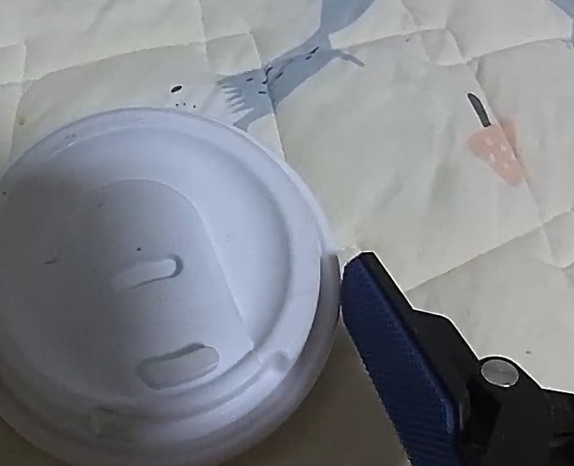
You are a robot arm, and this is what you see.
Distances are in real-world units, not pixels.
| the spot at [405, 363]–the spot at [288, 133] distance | 8 cm |
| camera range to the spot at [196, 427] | 11 cm |
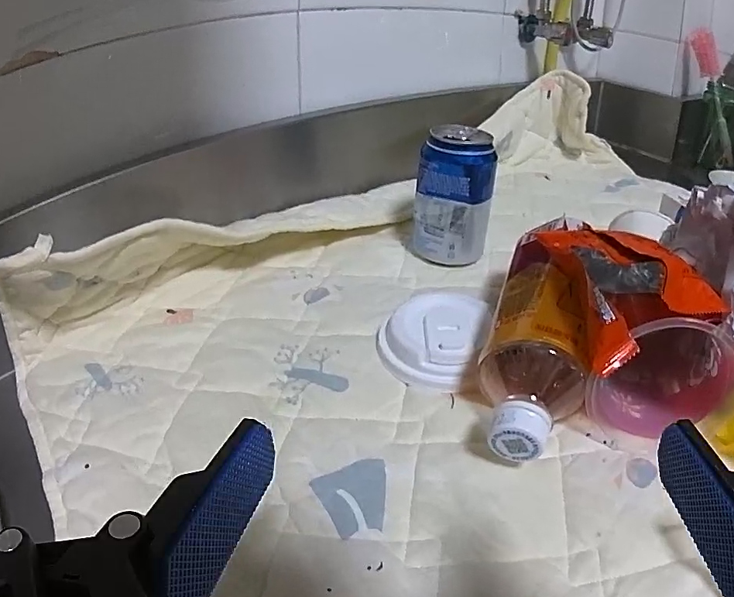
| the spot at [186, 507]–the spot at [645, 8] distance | 95 cm |
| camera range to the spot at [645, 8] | 64 cm |
